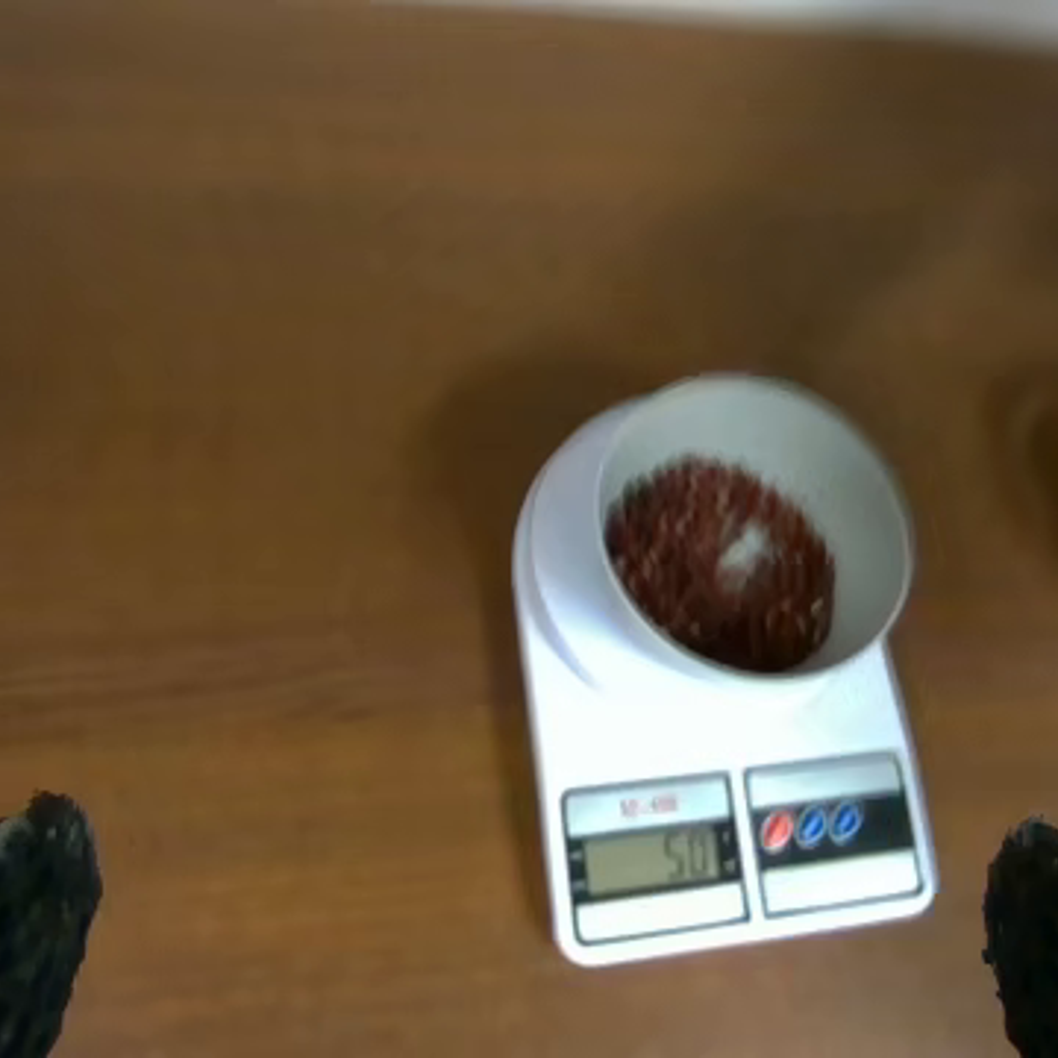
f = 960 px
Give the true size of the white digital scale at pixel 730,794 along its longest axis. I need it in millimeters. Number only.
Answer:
216
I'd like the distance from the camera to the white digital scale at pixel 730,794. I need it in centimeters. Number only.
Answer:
36.9
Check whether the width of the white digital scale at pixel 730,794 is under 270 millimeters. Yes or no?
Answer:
Yes.
